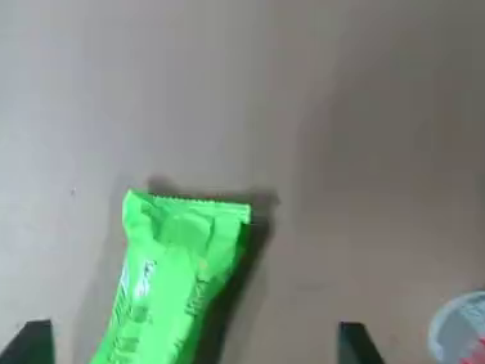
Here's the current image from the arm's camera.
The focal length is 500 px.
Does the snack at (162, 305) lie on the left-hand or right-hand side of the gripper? left
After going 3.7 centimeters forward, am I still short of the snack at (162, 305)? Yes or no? yes
